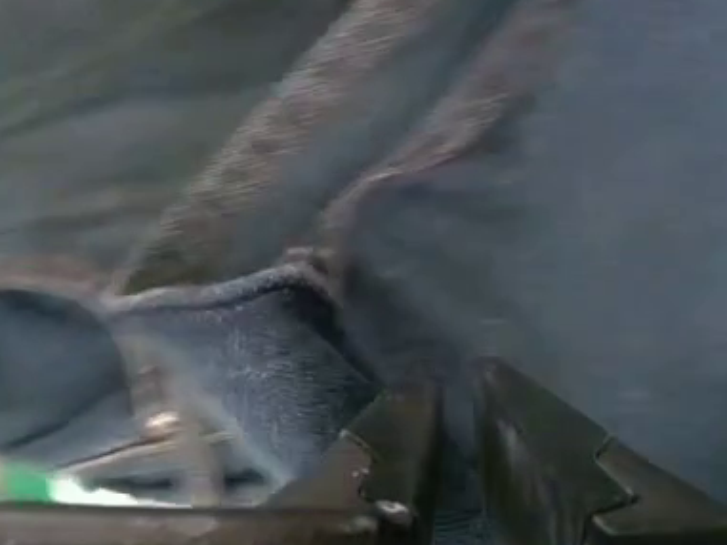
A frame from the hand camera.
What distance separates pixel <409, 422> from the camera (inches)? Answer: 3.1 inches
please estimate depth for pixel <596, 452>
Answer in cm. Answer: 6.9 centimetres
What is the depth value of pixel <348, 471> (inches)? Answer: 2.6 inches
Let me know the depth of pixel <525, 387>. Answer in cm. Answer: 8.9 centimetres
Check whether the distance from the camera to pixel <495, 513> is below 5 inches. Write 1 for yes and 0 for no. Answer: 1
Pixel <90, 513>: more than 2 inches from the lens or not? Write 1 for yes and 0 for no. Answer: 0
